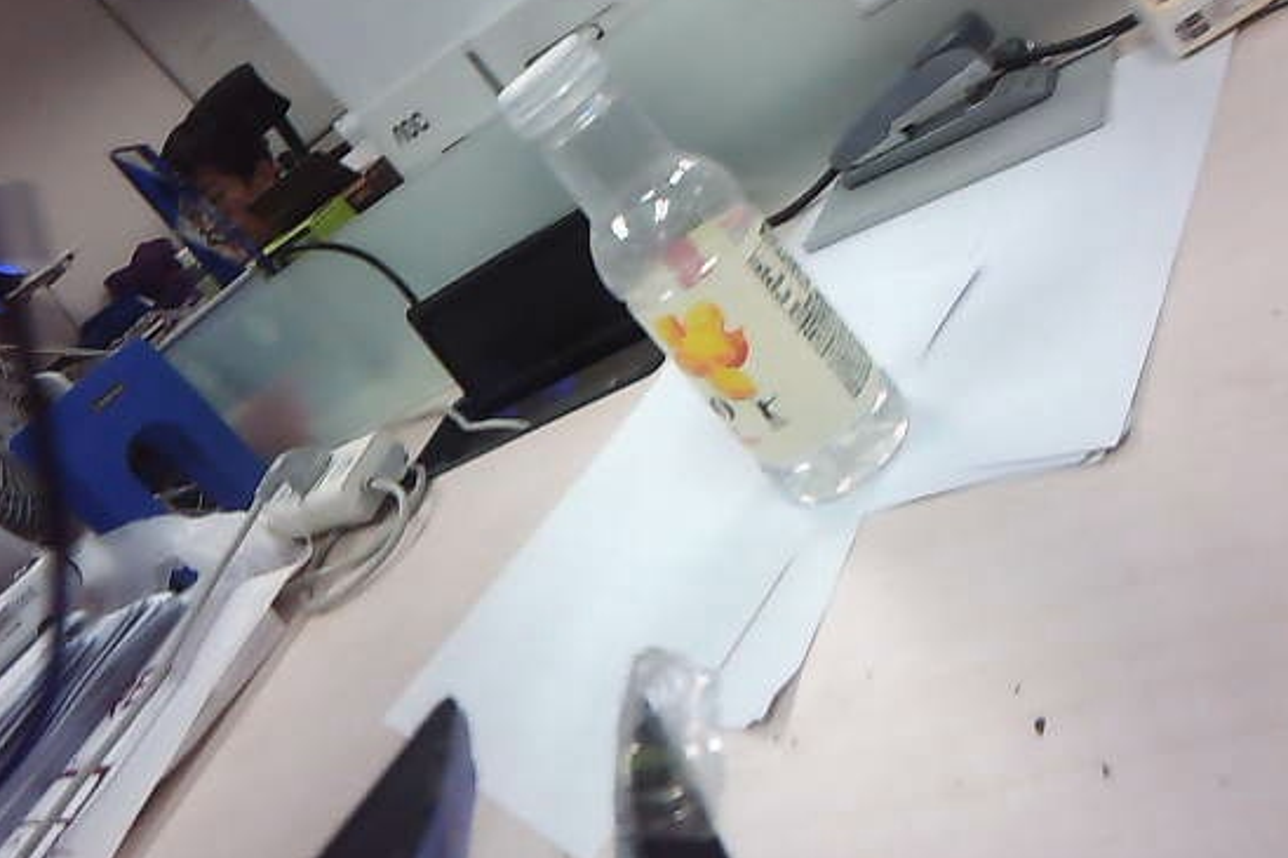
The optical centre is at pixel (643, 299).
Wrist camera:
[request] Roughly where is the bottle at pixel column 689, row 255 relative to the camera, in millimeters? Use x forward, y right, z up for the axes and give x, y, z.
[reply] 388, 17, 16
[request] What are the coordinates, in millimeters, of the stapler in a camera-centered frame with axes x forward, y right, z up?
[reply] 609, 177, 119
